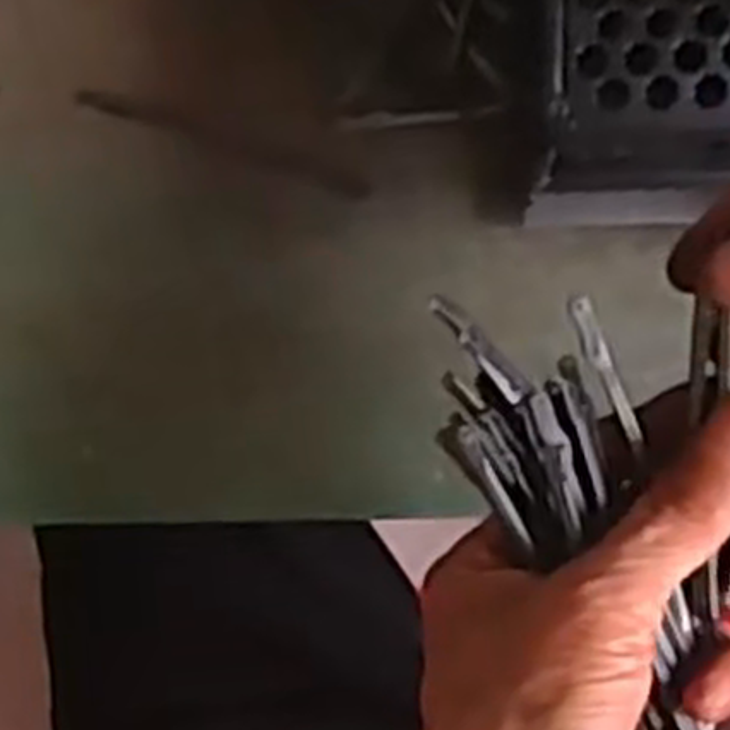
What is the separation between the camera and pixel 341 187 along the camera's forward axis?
17.80 inches

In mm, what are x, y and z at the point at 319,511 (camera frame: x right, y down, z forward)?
(-15, 48, 440)

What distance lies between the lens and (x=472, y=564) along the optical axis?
333 mm

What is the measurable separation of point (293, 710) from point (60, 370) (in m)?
0.18

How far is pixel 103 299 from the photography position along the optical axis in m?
0.45

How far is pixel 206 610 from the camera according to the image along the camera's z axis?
0.53 meters

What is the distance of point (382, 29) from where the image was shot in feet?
1.50

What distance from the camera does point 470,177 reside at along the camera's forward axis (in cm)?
45.3

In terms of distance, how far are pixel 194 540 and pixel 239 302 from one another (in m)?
0.13

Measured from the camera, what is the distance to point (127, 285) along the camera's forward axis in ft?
1.47

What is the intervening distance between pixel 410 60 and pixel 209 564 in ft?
0.68

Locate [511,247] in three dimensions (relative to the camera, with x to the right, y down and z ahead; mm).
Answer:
(45, -36, 450)

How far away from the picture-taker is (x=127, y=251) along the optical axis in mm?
450

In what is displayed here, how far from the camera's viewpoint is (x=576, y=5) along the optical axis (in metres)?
0.37

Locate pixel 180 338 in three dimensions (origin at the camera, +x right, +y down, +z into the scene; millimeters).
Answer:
(-61, -8, 447)
